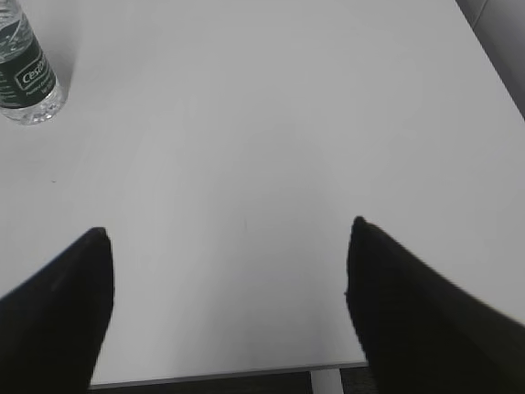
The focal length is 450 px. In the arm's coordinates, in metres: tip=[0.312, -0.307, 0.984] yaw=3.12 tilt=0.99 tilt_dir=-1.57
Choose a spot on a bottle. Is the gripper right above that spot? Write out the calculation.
Bottle: at (3, 54)
Spot straight below the gripper: (237, 369)
Offset right in the image ≈ -0.183 m
Offset up in the image ≈ 0.225 m
Image right, in the arm's axes = (cos(yaw), sin(yaw)) = (cos(3.12), sin(3.12)) = (-1.000, 0.022)
Image up, in the arm's axes = (-sin(yaw), cos(yaw)) = (-0.022, -1.000)
Move = offset right · image right + offset up · image up = -0.183 · (-1.000, 0.022) + 0.225 · (-0.022, -1.000) = (0.178, -0.229) m
Target = tip + move = (0.312, -0.307) + (0.178, -0.229) = (0.490, -0.536) m
Distance to move = √(0.178² + (-0.229)²) = 0.290 m
Lined up (within 0.02 m)? 0.290 ≥ 0.02, so no
